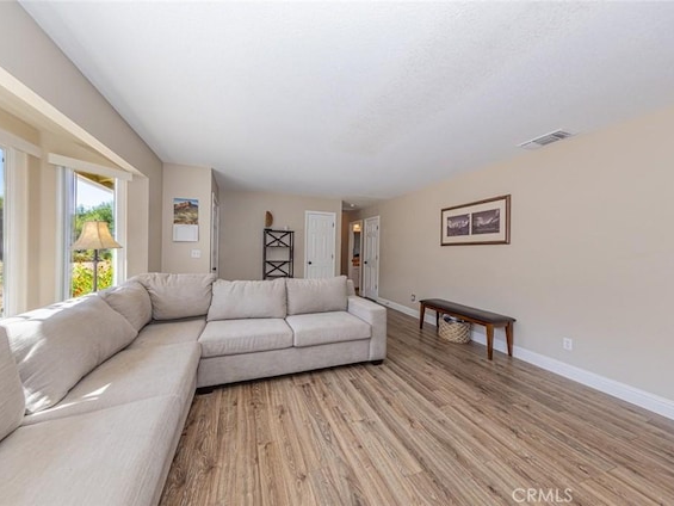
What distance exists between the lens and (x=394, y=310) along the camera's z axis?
16.4 feet

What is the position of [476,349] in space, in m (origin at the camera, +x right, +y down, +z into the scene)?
(1.65, 1.15, 3.14)

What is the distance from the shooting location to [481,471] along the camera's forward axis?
140 centimetres

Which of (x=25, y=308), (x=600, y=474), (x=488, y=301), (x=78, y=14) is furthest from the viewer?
(x=488, y=301)

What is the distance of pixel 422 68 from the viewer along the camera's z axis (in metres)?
1.58

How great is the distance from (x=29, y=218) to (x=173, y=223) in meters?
1.41

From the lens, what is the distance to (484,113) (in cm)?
210

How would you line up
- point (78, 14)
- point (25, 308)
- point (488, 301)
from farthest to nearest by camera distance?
point (488, 301) > point (25, 308) > point (78, 14)

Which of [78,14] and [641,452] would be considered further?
[641,452]

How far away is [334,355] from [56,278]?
8.50ft

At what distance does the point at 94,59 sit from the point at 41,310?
60.8 inches

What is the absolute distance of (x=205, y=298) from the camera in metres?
2.39

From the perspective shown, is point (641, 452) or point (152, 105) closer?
point (641, 452)

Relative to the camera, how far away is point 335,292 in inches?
109

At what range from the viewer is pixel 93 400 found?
1.09 m

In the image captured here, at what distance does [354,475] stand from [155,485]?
0.93 metres

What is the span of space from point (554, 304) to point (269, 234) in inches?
171

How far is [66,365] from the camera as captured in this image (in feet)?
3.69

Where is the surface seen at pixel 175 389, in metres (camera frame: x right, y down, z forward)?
(-0.84, 0.70, 1.24)

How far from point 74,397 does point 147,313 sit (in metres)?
1.09

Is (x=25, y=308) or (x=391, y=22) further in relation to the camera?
(x=25, y=308)

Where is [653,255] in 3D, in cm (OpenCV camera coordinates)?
(243, 2, 212)

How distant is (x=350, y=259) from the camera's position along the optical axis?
7.03 meters
